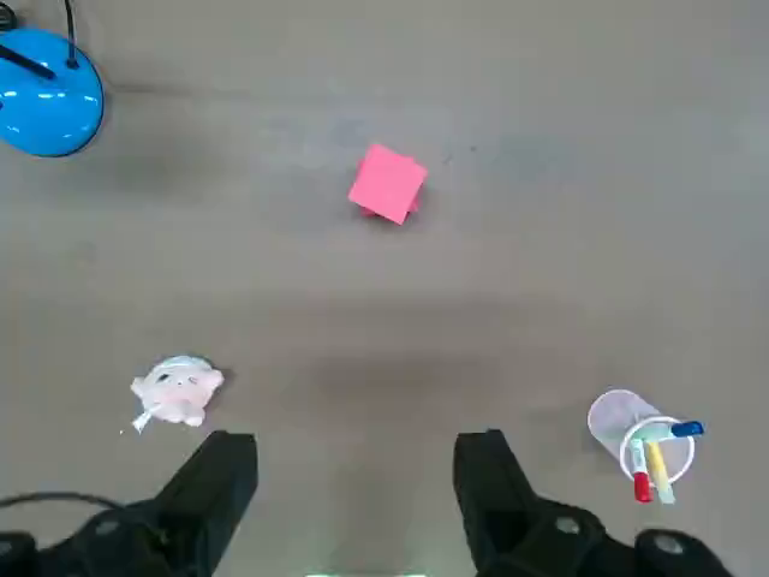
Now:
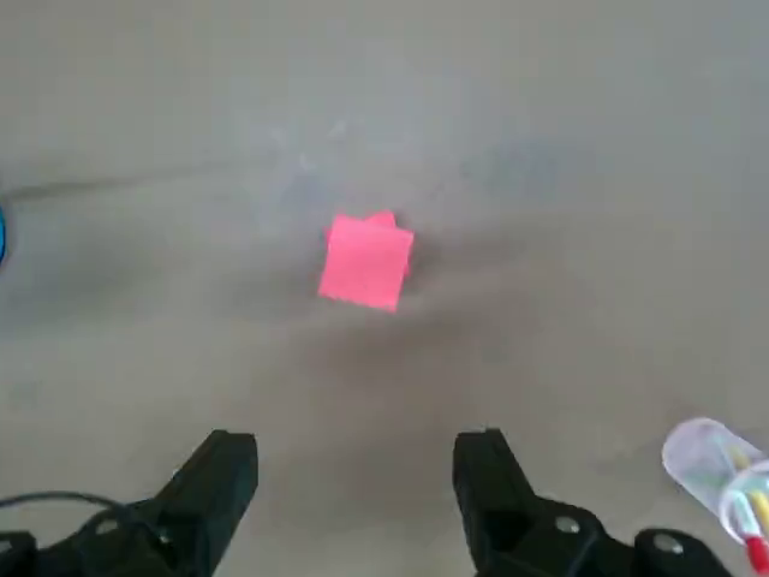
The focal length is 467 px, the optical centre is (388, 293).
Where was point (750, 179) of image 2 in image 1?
[693, 201]
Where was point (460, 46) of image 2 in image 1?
[490, 48]
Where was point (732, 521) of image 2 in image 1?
[628, 463]
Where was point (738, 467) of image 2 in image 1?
[640, 420]
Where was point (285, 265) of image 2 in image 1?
[317, 189]
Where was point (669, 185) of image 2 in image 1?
[630, 192]
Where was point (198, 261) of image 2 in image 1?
[249, 171]
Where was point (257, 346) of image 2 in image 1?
[280, 251]
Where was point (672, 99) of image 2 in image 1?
[644, 125]
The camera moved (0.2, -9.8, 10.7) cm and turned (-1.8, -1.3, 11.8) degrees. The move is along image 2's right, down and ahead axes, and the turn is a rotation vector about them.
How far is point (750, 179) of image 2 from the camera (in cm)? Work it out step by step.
In image 1: (693, 201)
Lens distortion: small
With the camera's turn undone = (693, 201) rotated by (1.8, 1.3, -11.8) degrees = (684, 121)
Disparity in x = 684 - 750 = -66 px
Pixels from centre = 684 - 388 = 296 px
Depth = (focal length * move right - pixels from centre * move ahead) / disparity = (467 * 0.2 - 296 * 10.7) / (-66) = (93.4 - 3167.2) / (-66) = -3073.8 / (-66) = 46.6 cm
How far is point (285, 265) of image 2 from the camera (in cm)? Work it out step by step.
In image 1: (317, 189)
Lens distortion: small
With the camera's turn undone = (317, 189) rotated by (1.8, 1.3, -11.8) degrees = (306, 190)
Disparity in y = 190 - 265 = -75 px
Pixels from centre = 190 - 293 = -103 px
Depth = (focal length * move down - pixels from centre * move ahead) / disparity = (467 * (-9.8) - (-103) * 10.7) / (-75) = (-4576.6 - (-1102.1)) / (-75) = -3474.5 / (-75) = 46.3 cm
